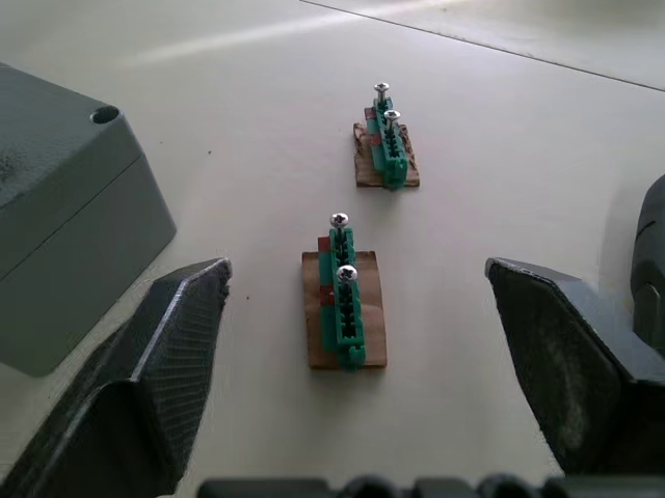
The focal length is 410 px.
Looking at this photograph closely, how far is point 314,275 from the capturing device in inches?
5.67

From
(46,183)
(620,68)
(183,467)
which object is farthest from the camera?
(620,68)

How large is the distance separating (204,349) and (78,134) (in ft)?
0.243

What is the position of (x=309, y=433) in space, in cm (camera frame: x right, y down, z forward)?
(-0.7, 5.4, 11.6)

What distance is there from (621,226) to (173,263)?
0.175 metres

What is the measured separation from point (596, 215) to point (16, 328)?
204 millimetres

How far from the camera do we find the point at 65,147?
0.108 meters

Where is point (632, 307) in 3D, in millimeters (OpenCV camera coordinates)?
(104, 22, 139)

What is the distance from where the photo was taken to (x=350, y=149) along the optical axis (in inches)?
7.53

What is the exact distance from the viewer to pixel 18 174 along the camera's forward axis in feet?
0.333

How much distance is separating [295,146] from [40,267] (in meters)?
0.116

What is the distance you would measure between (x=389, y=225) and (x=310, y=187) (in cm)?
3.9

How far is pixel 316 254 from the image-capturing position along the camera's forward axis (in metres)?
0.150

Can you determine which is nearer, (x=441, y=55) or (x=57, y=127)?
(x=57, y=127)

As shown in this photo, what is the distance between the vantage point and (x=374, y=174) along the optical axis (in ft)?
0.590

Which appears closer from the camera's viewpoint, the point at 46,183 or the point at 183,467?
the point at 183,467

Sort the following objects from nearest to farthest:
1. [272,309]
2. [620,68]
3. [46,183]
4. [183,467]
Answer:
1. [183,467]
2. [46,183]
3. [272,309]
4. [620,68]

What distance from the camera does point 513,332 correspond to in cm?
9.0

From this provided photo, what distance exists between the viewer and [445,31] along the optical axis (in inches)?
9.87

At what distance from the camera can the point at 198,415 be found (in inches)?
3.09

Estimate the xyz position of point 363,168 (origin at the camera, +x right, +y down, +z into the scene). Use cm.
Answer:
(1.3, -3.4, 18.2)

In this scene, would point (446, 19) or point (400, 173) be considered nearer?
point (400, 173)

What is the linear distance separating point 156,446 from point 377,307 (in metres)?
0.084
